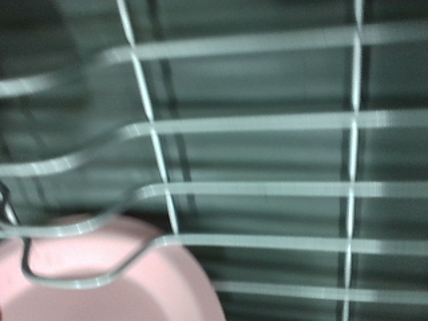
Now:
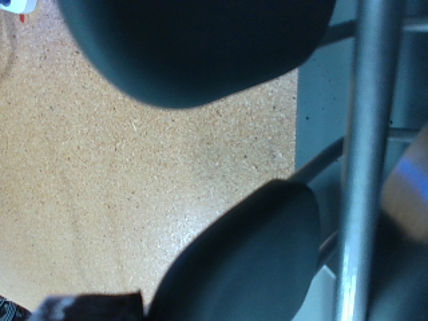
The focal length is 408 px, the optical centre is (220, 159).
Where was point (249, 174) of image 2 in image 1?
out of view
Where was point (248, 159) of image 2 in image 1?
out of view
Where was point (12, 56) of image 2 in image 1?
out of view
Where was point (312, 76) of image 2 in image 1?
out of view
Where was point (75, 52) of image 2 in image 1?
out of view
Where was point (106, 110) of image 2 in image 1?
out of view
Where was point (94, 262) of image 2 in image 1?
out of view
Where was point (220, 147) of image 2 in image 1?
out of view
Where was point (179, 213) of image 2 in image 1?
out of view
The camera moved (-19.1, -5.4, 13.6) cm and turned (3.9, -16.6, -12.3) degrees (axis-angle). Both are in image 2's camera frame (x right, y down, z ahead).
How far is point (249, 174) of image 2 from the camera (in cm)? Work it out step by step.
Match in image 1: out of view, so can't triangulate
Depth by eye ≈ 26.5 cm
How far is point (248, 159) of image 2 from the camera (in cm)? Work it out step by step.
Match in image 1: out of view, so can't triangulate
Depth by eye ≈ 26.1 cm
